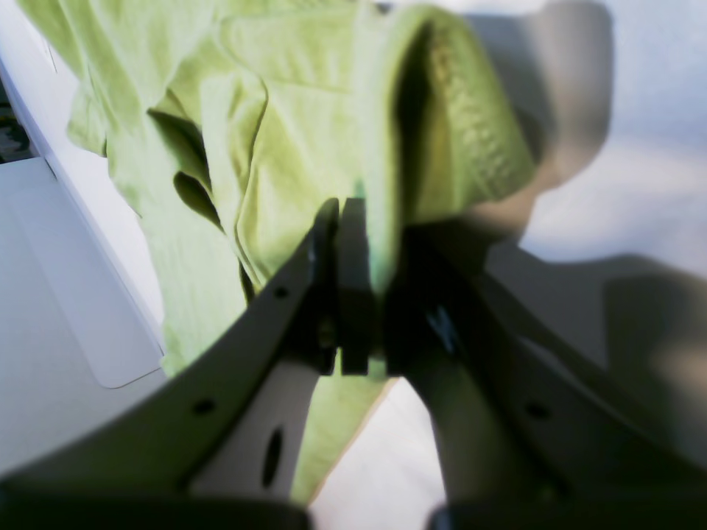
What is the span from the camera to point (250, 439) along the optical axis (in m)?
0.061

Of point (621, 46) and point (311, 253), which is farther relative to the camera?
point (311, 253)

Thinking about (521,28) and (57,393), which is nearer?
(521,28)

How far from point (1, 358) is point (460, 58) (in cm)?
89.2

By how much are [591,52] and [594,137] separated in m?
0.015

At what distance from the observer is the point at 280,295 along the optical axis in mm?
86

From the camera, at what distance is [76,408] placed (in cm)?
67.7

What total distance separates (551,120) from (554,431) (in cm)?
6.2

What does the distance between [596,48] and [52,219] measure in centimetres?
103.3

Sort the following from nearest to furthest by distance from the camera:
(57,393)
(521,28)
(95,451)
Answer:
(95,451) → (521,28) → (57,393)

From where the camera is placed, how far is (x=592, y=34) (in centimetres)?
7.2

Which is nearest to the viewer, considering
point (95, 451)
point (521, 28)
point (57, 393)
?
point (95, 451)

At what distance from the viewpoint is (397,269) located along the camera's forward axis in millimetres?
92

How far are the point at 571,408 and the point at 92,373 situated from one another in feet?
2.722

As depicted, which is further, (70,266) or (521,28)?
(70,266)

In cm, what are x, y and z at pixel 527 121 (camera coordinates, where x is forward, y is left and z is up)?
(8.2, -3.6, 2.9)

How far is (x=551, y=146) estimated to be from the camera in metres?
0.084

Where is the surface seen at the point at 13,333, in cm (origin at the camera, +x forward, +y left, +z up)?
(72.0, 59.1, -12.0)

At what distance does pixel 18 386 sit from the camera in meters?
0.678

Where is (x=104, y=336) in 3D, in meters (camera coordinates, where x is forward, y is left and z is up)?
(0.746, 0.449, -0.130)

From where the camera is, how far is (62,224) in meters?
0.856

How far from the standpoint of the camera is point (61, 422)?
0.662 m
